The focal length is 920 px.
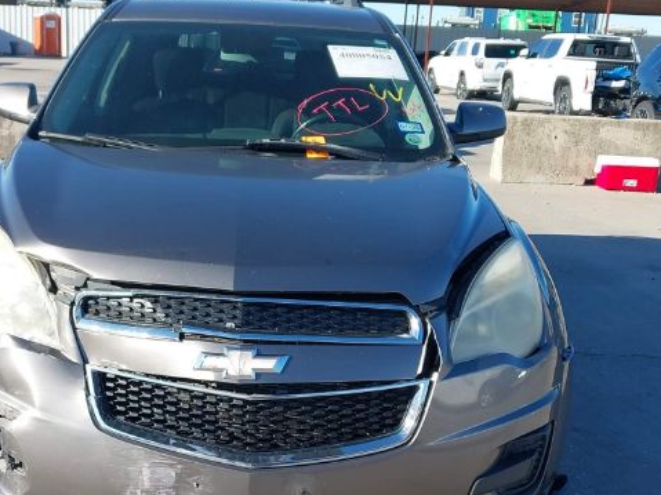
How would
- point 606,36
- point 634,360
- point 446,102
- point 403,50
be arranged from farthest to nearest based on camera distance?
point 446,102 → point 606,36 → point 634,360 → point 403,50

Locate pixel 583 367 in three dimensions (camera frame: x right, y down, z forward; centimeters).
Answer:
(138, 66, 520)

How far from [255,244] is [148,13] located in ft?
7.33

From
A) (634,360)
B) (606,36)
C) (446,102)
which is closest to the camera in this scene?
(634,360)

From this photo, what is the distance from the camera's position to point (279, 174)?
3.27 m

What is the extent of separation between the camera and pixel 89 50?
410 centimetres

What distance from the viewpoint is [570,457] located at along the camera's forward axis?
406cm

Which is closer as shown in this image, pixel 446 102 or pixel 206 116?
pixel 206 116

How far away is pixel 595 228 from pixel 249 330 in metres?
7.29

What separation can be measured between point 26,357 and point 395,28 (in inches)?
114

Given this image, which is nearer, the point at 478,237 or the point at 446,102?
the point at 478,237

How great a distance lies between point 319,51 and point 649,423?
2.34 m

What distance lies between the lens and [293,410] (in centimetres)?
238

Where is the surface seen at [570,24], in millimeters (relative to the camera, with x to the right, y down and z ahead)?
(16542, -15487, 66324)

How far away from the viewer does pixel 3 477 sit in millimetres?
2428

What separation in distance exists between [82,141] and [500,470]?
1.99 metres

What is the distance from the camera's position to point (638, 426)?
14.6ft

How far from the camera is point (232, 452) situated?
2358 millimetres

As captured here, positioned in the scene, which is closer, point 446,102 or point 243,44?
point 243,44

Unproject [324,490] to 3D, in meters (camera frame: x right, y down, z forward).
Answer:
(-0.01, 0.63, 2.37)

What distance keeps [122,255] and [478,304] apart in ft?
3.34

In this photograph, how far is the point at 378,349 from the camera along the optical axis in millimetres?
2442

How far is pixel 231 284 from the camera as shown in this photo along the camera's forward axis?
7.89ft
